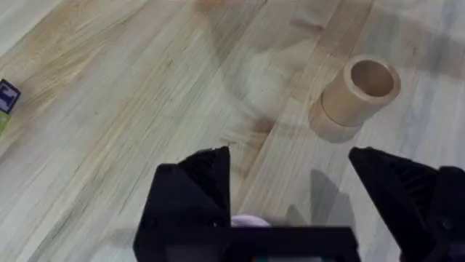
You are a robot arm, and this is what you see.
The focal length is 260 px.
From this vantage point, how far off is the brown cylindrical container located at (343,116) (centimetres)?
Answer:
29.3
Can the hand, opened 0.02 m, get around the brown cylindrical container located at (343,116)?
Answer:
no
